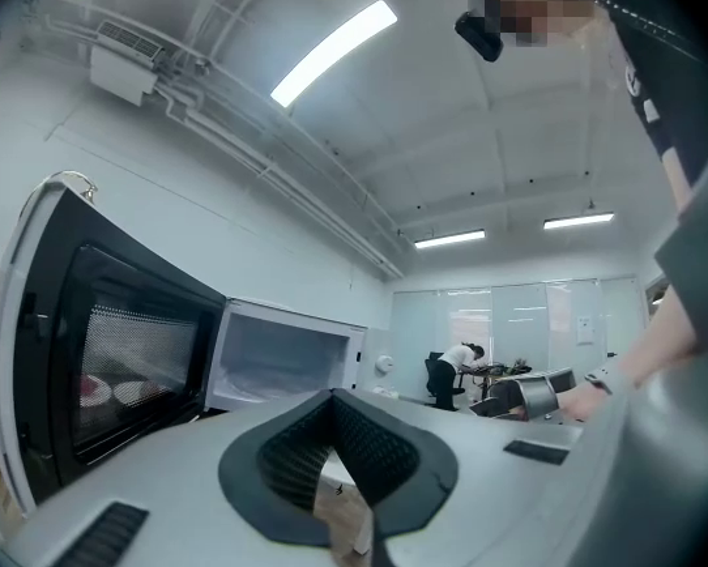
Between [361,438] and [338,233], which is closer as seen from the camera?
[361,438]

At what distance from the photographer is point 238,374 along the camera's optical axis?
48.5cm

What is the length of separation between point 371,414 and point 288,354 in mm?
624

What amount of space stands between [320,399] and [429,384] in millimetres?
3574

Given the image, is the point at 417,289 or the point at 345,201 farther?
the point at 417,289

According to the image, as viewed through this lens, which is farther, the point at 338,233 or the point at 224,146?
the point at 338,233

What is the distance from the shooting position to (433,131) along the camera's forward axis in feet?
7.468

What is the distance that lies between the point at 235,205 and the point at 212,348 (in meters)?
2.522

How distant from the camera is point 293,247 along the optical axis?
9.359 feet

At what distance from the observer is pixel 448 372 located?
2512 millimetres

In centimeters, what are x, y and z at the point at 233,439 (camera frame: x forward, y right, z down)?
(4.8, -4.0, 5.3)

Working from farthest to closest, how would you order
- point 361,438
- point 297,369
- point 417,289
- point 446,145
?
point 417,289 > point 446,145 > point 297,369 > point 361,438

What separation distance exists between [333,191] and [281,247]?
1.361 metres

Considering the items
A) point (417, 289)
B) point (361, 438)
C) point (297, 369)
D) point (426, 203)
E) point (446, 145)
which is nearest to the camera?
point (361, 438)

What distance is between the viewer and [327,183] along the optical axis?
3.058 meters

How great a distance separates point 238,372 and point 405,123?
3189 mm

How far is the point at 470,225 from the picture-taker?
3.741 m

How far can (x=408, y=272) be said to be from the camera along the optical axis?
15.069ft

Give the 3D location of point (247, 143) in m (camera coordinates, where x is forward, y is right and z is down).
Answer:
(1.853, -1.222, -1.683)

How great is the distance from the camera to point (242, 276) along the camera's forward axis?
2223 mm

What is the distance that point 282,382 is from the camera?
0.549m

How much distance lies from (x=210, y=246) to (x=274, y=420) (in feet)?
8.278

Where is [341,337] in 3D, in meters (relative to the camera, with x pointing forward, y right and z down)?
(0.468, -0.029, 0.133)
